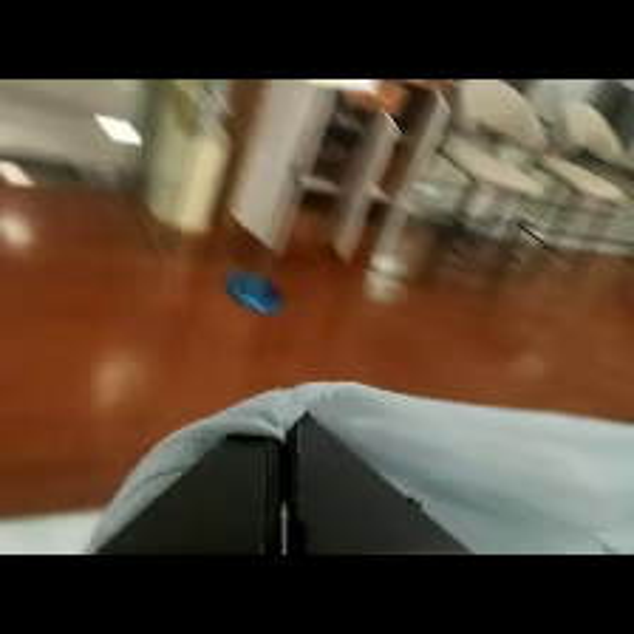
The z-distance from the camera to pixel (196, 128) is 6.2 ft.
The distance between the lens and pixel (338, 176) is 7.6 ft.
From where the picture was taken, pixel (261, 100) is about 6.2 ft away.
